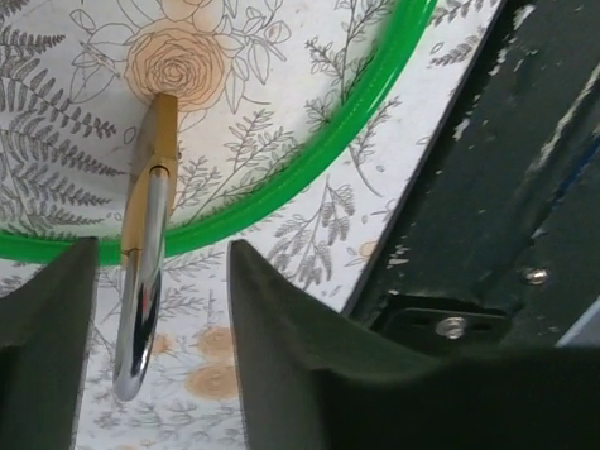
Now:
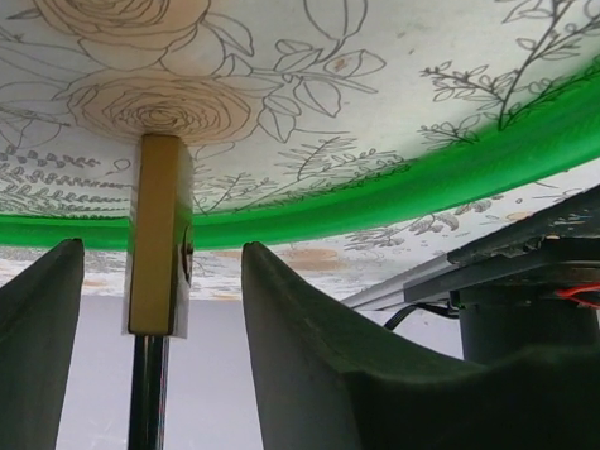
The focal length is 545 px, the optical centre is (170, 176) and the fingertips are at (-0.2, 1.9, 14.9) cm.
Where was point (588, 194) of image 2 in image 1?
[401, 211]
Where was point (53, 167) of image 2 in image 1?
[81, 135]
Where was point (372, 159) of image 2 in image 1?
[279, 143]
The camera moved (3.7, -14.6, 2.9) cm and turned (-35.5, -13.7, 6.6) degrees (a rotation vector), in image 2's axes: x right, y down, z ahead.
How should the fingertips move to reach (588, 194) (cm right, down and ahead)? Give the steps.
Match in image 1: (401, 211)
Lens distortion: small
With the camera's turn undone = (401, 211) rotated by (35.5, 13.7, -6.6) degrees = (633, -243)
Parallax in y = -243 − 194 = -437 px
Pixels from centre = -243 − 176 = -419 px
Depth = (focal length × move down − pixels from centre × move ahead) ÷ parallax = (545 × (-14.6) − (-419) × 2.9) ÷ (-437) = (-7957 − (-1215.1)) ÷ (-437) = -6741.9 ÷ (-437) = 15.4 cm
Right of the camera ≈ 12.0 cm
Down from the camera ≈ 0.5 cm
Offset = (right, down, depth) − fingertips = (12.0, 0.5, 15.4) − (-0.2, 1.9, 14.9) = (12.2, -1.4, 0.5) cm
Between the fingers? no
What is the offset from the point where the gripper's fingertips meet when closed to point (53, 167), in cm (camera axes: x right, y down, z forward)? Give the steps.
Match in image 1: (81, 135)
Lens distortion: small
With the camera's turn undone = (81, 135) rotated by (35.5, 13.7, -6.6) degrees = (181, -268)
Parallax in y = -268 − 167 = -435 px
Pixels from centre = -268 − 176 = -444 px
Depth = (focal length × move down − pixels from centre × move ahead) ÷ parallax = (545 × (-14.6) − (-444) × 2.9) ÷ (-435) = (-7957 − (-1287.6)) ÷ (-435) = -6669.4 ÷ (-435) = 15.3 cm
Right of the camera = (x − centre x) × depth ÷ focal length = (53 − 170) × 15.3 ÷ 545 = -3.3 cm
Down from the camera = (y − centre y) × depth ÷ focal length = (167 − 176) × 15.3 ÷ 545 = -0.3 cm
Offset = (right, down, depth) − fingertips = (-3.3, -0.3, 15.3) − (-0.2, 1.9, 14.9) = (-3.1, -2.2, 0.4) cm
Between the fingers? no
